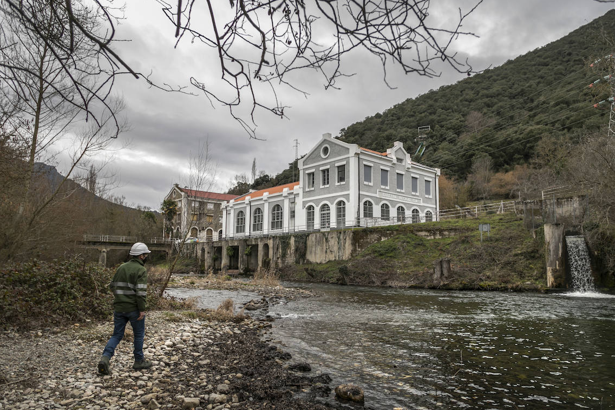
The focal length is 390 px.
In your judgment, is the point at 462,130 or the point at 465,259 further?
the point at 462,130

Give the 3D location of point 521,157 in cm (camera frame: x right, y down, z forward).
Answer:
(2730, -597, 4860)

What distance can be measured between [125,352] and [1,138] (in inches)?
253

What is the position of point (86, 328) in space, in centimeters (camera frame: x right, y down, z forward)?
(-433, 243, 759)

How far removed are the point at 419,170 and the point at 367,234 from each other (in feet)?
46.0

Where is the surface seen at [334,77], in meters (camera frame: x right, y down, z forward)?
(0.18, -0.84, 2.56)

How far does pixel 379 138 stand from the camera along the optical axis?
61.8 metres

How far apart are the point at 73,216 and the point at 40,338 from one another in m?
13.5

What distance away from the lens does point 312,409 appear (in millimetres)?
4354

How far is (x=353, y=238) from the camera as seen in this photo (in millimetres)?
30093

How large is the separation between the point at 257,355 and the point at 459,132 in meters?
58.9

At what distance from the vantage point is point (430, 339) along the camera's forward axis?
328 inches

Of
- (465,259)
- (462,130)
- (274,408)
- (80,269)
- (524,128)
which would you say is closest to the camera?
(274,408)

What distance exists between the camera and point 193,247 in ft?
153

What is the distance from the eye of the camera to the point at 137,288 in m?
5.50

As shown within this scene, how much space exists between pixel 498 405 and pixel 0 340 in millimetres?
7399

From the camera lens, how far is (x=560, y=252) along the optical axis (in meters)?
19.1

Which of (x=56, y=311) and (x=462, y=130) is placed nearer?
(x=56, y=311)

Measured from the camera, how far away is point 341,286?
81.7 feet

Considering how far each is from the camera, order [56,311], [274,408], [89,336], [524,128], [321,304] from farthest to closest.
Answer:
[524,128] > [321,304] > [56,311] > [89,336] > [274,408]

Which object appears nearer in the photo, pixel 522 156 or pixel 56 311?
pixel 56 311

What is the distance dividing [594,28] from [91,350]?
2046 centimetres

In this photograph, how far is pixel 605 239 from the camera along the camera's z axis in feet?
59.0
